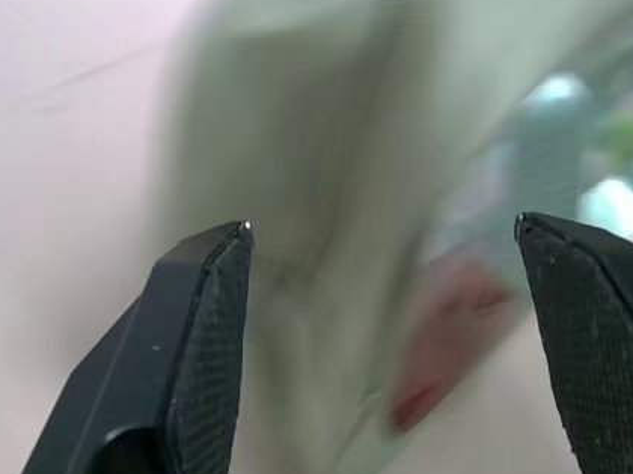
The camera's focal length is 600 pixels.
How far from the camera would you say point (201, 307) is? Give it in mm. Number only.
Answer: 71
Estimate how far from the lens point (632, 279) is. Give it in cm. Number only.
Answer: 7.2
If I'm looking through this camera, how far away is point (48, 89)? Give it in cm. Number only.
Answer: 32.1
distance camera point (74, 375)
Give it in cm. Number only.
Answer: 6.6
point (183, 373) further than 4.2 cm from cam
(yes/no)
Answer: yes
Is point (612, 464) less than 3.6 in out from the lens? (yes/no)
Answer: yes
